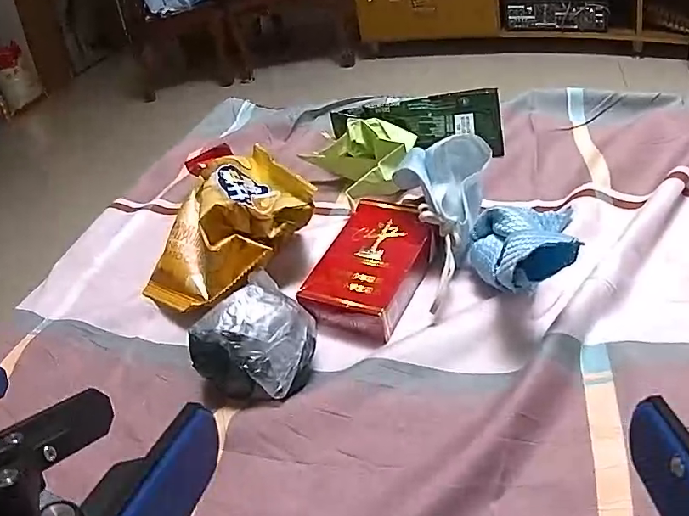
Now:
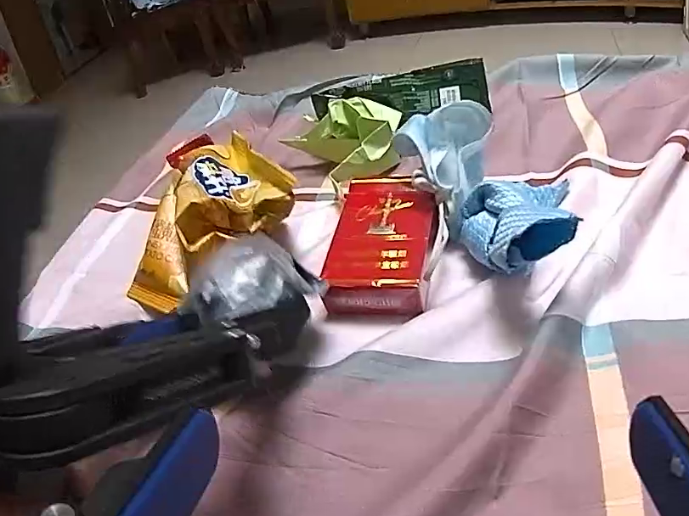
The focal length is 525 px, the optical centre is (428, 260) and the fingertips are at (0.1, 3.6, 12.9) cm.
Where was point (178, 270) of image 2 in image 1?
[196, 270]
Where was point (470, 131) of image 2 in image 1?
[469, 165]
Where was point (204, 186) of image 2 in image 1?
[227, 191]
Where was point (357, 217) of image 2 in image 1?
[353, 238]
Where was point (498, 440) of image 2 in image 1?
[500, 444]
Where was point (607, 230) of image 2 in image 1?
[607, 257]
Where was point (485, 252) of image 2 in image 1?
[492, 272]
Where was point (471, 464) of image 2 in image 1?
[474, 466]
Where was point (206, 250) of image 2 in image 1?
[226, 251]
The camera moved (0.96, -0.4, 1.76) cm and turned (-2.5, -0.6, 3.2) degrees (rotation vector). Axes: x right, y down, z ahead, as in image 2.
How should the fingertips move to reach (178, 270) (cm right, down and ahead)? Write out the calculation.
Same point in image 1: (196, 270)
Lens distortion: too large to triangulate
Estimated depth ≈ 28.6 cm
Right of the camera ≈ -14.8 cm
Down from the camera ≈ 0.6 cm
From the fingertips = (right, down, depth) − fingertips = (-14.8, 0.6, 28.6) − (0.1, 3.6, 12.9) = (-14.9, -3.0, 15.7) cm
Between the fingers? no
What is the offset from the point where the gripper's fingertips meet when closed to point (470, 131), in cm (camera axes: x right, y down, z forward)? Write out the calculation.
Same point in image 1: (469, 165)
Lens distortion: small
With the camera's turn undone = (469, 165) rotated by (2.5, 0.6, -3.2) degrees = (469, 139)
Disparity in y = 139 − 131 = 8 px, too small to triangulate
Estimated depth ≈ 30.8 cm
Right of the camera ≈ 2.5 cm
Down from the camera ≈ -7.8 cm
From the fingertips = (right, down, depth) − fingertips = (2.5, -7.8, 30.8) − (0.1, 3.6, 12.9) = (2.4, -11.4, 17.9) cm
Between the fingers? no
